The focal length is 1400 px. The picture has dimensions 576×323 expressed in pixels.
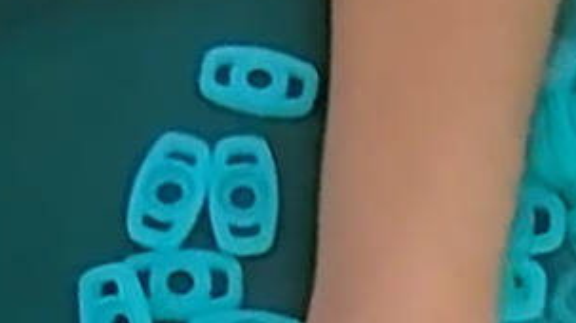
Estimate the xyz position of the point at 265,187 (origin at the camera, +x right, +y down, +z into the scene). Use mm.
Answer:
(-6, 7, 375)

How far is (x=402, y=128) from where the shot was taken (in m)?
0.32

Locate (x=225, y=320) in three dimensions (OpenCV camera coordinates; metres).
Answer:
(-0.016, 0.041, 0.362)

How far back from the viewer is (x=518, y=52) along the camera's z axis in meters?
0.34

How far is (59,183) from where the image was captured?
18.49 inches

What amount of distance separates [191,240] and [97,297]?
2.9cm

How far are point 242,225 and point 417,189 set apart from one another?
75mm

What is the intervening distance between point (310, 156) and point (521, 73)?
0.07m

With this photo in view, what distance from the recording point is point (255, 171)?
0.38m

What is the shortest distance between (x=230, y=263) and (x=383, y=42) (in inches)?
2.88

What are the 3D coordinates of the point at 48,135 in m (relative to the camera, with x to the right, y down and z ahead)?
(-0.081, -0.009, 0.471)

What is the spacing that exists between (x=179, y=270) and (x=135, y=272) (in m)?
0.01

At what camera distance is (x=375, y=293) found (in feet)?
1.00

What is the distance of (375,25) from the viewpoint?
344 millimetres

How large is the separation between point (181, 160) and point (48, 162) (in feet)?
0.35

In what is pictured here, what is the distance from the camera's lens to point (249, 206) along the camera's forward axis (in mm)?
374

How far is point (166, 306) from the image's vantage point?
1.186 feet

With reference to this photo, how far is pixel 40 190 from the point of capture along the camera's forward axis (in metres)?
0.47
